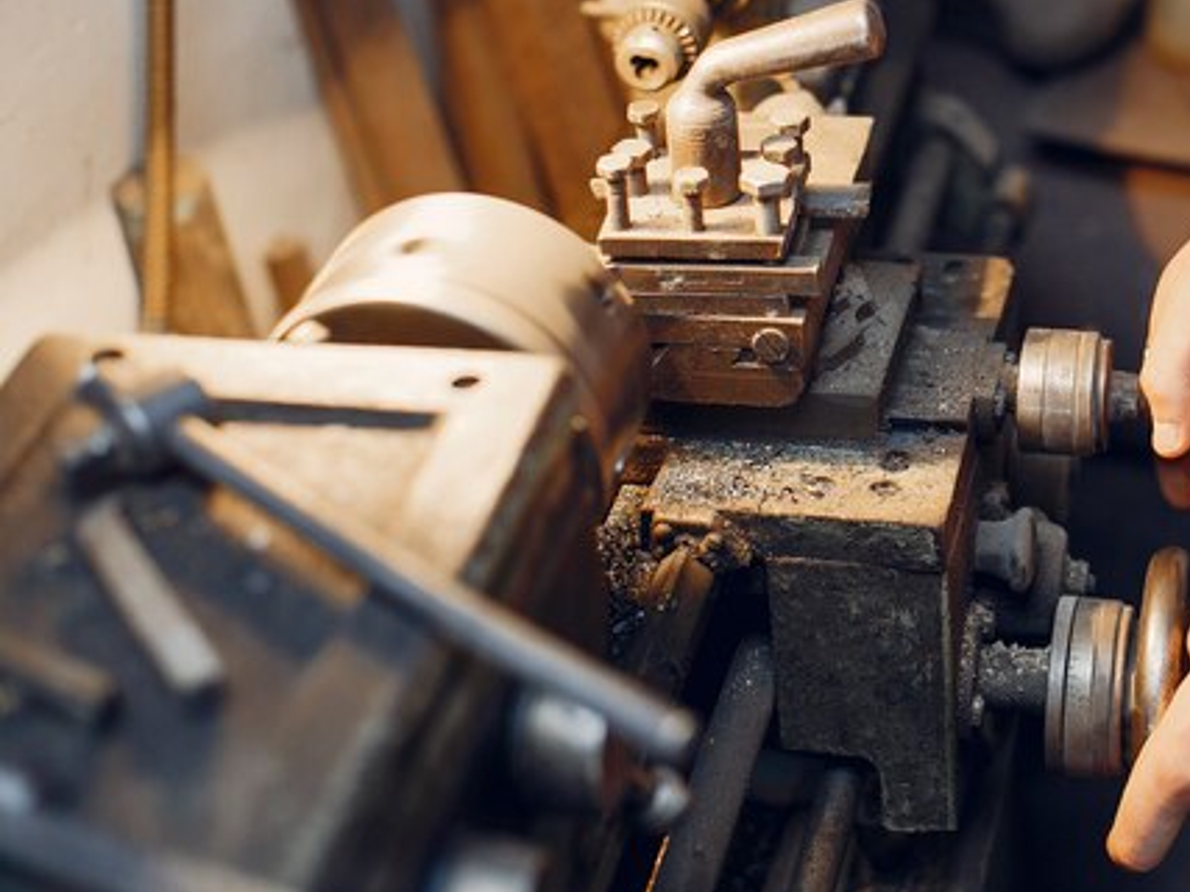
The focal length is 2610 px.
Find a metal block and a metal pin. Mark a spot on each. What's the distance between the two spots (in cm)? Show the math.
Metal block: pixel (820, 494), depth ≈ 100.8 cm
Metal pin: pixel (149, 603), depth ≈ 81.5 cm
Difference in the image plane ≈ 20.8 cm
Depth difference = 100.8 - 81.5 = 19.3 cm
Distance = √(difference in the image plane² + depth difference²) = √(20.8² + 19.3²) = 28.4 cm
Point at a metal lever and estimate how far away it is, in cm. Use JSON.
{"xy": [366, 553], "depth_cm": 82.2}
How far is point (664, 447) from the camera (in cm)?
105.3
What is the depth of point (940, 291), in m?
1.12
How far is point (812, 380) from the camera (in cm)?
104.4
